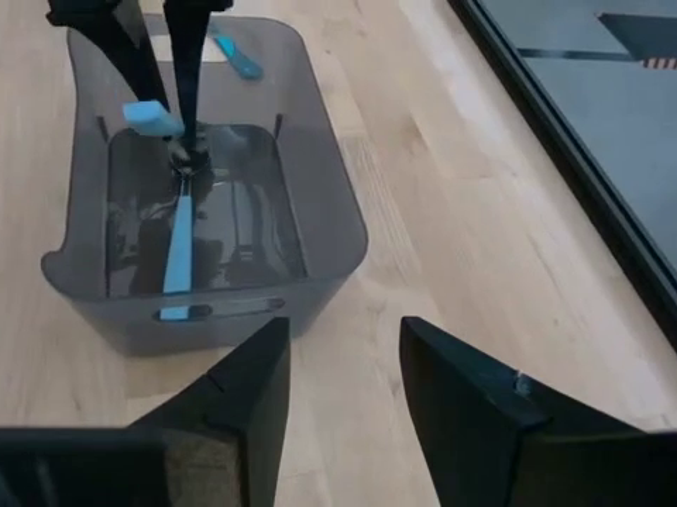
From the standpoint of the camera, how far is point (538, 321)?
311mm

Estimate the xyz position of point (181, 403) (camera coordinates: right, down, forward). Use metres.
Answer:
(-0.022, 0.021, 0.063)

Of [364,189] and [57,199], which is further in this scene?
[364,189]

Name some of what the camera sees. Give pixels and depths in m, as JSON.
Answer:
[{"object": "smoky grey plastic bin", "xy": [333, 211], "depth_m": 0.236}, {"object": "blue-handled spoon", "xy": [178, 254], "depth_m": 0.262}]

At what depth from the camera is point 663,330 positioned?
329mm

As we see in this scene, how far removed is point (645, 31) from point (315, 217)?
307.7 centimetres

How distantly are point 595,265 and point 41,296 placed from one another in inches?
14.62

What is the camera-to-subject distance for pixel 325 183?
24.9 cm

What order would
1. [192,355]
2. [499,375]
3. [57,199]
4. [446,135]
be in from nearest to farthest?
[499,375] → [192,355] → [57,199] → [446,135]

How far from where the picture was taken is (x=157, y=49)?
28.5 cm

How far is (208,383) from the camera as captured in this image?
0.069 meters

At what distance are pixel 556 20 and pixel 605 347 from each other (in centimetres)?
269.3

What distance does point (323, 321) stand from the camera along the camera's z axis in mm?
274

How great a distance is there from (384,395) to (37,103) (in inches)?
12.33

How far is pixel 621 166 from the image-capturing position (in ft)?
6.313

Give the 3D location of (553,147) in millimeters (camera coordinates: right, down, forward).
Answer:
(183, -91, 406)

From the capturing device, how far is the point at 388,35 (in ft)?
1.514
